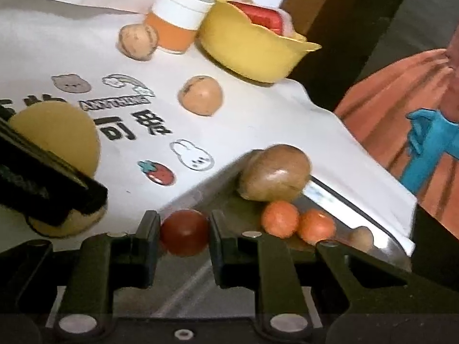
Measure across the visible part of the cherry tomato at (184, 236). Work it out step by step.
True size ≈ 1.9 cm
Opposite edges: (184, 209), (184, 257)
Apparent size = 257 − 209 = 48 px
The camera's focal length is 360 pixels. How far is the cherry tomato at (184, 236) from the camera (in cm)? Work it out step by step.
Depth = focal length × true size ÷ apparent size = 360 × 1.9 ÷ 48 = 14.2 cm
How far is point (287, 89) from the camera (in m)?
0.641
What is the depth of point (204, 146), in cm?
34.8
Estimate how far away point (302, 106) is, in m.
0.609
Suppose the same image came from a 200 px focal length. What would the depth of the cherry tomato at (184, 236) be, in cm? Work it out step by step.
Depth = focal length × true size ÷ apparent size = 200 × 1.9 ÷ 48 = 7.9 cm
